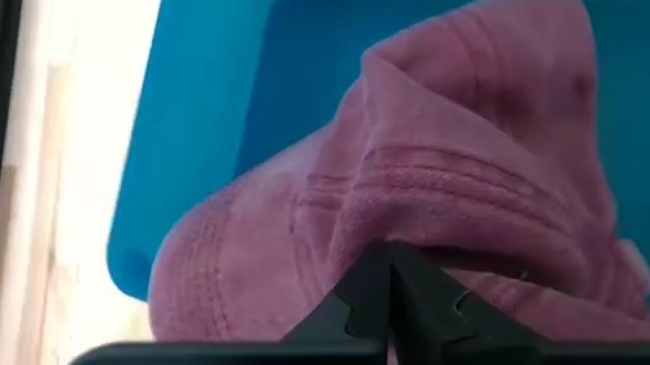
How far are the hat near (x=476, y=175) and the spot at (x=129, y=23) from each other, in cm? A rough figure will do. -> Roughly 29 centimetres.
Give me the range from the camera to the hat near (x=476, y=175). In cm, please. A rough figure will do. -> 11 centimetres or so.
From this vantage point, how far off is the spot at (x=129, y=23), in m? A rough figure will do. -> 0.31 metres from the camera.
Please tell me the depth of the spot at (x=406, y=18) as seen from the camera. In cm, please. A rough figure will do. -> Its depth is about 22 centimetres.
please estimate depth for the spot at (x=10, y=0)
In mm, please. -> Maybe 353 millimetres.
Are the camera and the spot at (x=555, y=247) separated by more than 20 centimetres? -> no
